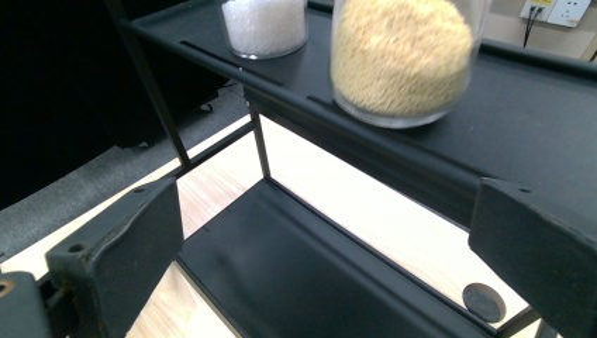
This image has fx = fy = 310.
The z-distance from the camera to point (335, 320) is 360 millimetres.
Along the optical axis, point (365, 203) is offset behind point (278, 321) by 126 millimetres.
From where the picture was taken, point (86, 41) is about 1075 millimetres away.
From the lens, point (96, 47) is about 1104 millimetres away.
